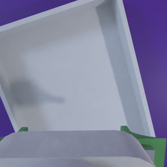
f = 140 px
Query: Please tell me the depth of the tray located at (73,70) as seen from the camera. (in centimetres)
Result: Around 21.5cm
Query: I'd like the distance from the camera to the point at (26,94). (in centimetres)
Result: Around 22.2cm
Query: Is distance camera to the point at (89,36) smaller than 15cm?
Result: No
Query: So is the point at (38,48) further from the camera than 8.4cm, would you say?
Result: Yes
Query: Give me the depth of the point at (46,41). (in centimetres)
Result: Around 20.9cm
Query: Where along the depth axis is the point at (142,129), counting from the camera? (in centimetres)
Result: Around 23.1cm
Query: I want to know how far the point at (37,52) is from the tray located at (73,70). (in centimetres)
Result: Around 5.9cm
